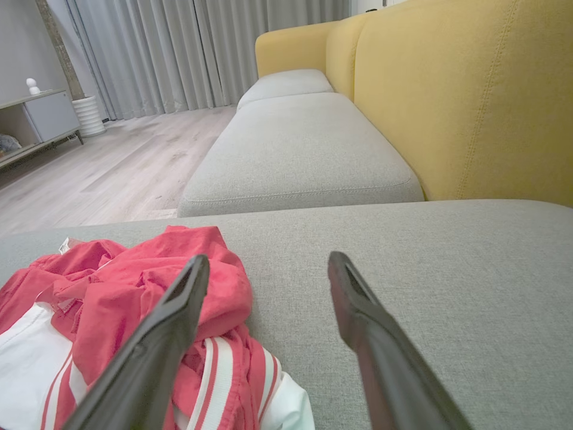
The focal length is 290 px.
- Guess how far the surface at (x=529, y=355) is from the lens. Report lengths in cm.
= 24.1
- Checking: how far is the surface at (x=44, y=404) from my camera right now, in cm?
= 21.3
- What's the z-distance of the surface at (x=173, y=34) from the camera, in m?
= 3.306
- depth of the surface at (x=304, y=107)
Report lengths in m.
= 1.238
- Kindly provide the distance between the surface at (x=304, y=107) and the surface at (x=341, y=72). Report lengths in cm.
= 63.6
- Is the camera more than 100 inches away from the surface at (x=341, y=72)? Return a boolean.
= false
